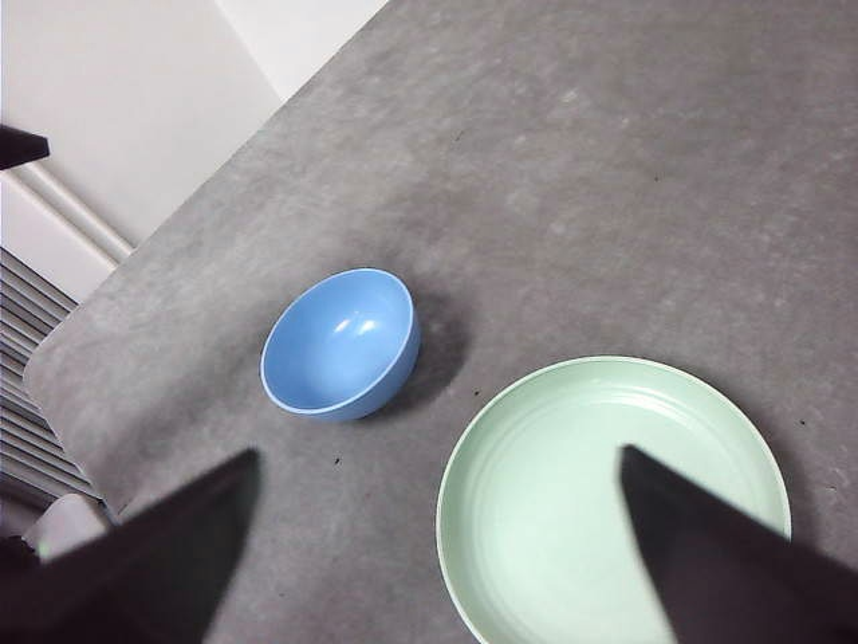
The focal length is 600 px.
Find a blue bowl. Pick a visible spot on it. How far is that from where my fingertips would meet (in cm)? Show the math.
Where the fingertips would meet: at (444, 465), depth ~ 12.3 cm
Blue bowl: at (339, 342), depth ~ 52.8 cm
Forward = object depth - fingertip depth = 52.8 - 12.3 = 40.5 cm
Right of the fingertips ~ -8.8 cm
Down from the fingertips ~ -1.0 cm
Straight-line distance = sqrt(forward**2 + right**2 + down**2) = sqrt(40.5**2 + (-8.8)**2 + (-1.0)**2) = 41.5 cm
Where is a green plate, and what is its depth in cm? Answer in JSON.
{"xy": [605, 502], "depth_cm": 37.5}
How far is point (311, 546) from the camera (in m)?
0.44
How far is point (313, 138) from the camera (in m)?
0.78
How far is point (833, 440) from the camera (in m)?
0.35
